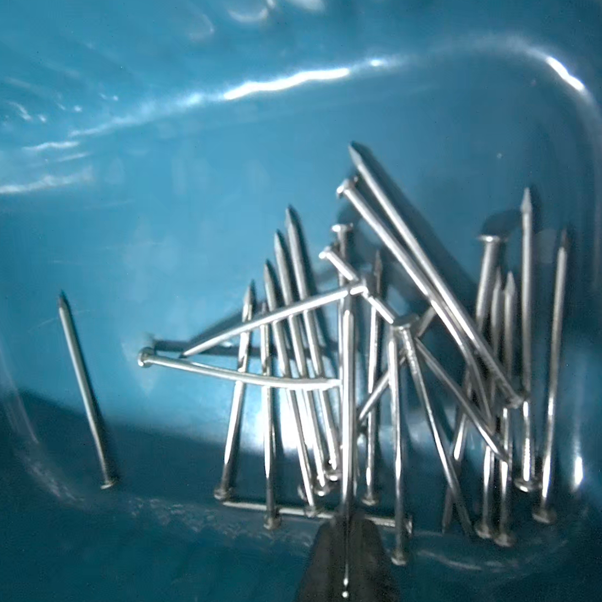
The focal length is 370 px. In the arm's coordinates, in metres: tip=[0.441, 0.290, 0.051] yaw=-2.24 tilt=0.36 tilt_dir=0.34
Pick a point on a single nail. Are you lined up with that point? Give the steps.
Single nail: at (348, 395)
Where the gripper would land: (367, 473)
Error right in the image ≈ -0.006 m
Error up in the image ≈ 0.025 m
Image right, in the arm's axes = (cos(yaw), sin(yaw)) = (cos(-2.24), sin(-2.24)) = (-0.620, -0.784)
Image up, in the arm's axes = (-sin(yaw), cos(yaw)) = (0.784, -0.620)
Move = error right × image right + error up × image up = -0.006 × (-0.620, -0.784) + 0.025 × (0.784, -0.620) = (0.023, -0.011) m
Goal = tip + move = (0.441, 0.290) + (0.023, -0.011) = (0.464, 0.279) m
Distance to move = √(0.023² + (-0.011)²) = 0.025 m
Lined up (within 0.02 m)? 0.025 ≥ 0.02, so no
